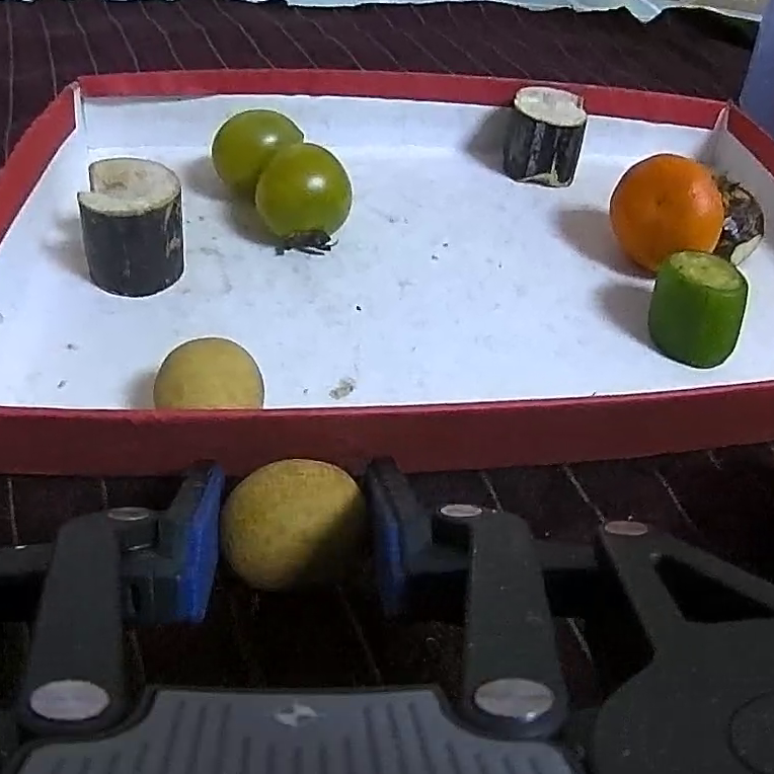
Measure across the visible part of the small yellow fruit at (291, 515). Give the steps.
True size: about 2.4 cm
Endpoints: (283, 461), (303, 584)
Size in pixels = sqrt((303 - 283)^2 + (584 - 461)^2) = 125 px
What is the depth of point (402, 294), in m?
0.250
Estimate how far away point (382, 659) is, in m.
0.150
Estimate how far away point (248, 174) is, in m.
0.278
